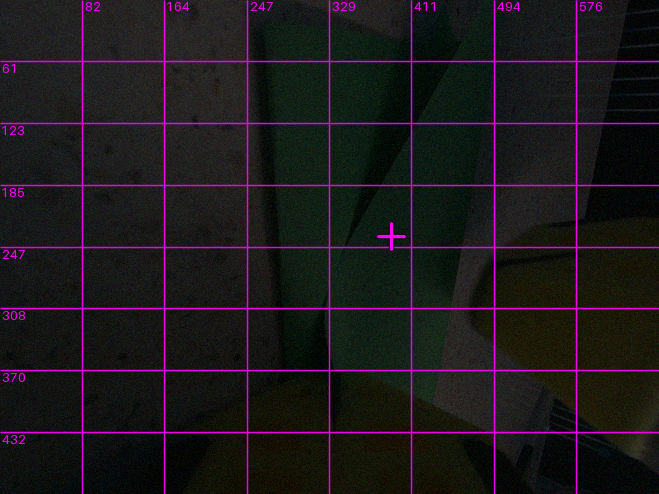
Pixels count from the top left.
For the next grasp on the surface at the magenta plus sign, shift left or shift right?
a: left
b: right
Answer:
b: right
